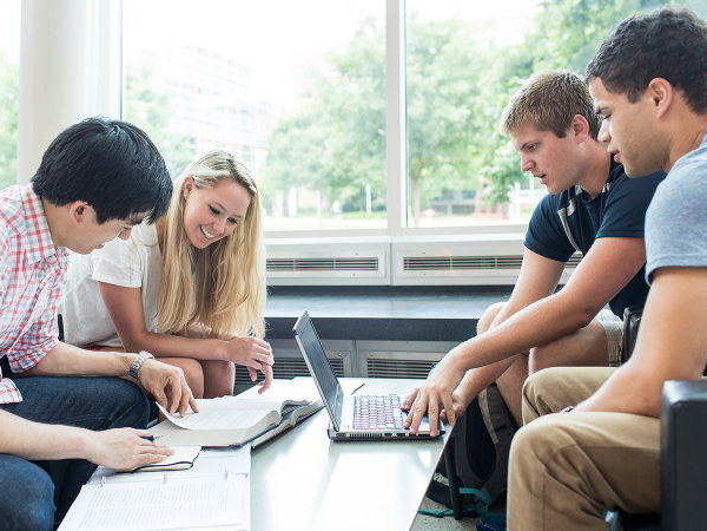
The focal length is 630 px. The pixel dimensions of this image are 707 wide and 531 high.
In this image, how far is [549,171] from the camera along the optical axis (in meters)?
1.75

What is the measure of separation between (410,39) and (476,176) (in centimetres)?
76

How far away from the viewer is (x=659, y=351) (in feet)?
2.96

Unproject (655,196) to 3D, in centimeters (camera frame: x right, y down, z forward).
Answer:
(45, -10, 97)

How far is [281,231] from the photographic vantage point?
3.34 meters

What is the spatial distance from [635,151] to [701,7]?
2.18 meters

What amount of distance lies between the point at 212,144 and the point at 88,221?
234 cm

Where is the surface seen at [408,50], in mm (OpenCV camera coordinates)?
(271, -1072, 3173)

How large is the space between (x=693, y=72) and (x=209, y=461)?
1.07m

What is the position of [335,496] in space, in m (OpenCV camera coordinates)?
(-0.03, 0.40, 1.09)

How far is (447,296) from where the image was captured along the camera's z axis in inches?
112

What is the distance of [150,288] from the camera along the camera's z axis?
1.88 meters

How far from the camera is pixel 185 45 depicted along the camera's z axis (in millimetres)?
3500

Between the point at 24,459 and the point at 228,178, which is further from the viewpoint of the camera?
the point at 228,178

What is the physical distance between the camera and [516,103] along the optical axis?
1.75 meters

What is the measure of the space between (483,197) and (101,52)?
2.21 meters

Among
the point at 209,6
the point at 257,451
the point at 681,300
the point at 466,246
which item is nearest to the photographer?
the point at 681,300

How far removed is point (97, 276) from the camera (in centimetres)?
172

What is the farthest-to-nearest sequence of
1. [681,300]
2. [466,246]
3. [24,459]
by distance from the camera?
1. [466,246]
2. [24,459]
3. [681,300]

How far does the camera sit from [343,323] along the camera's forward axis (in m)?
2.35

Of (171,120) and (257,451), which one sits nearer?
(257,451)

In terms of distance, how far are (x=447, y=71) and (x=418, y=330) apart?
1484mm

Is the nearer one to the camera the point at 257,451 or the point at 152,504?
the point at 152,504
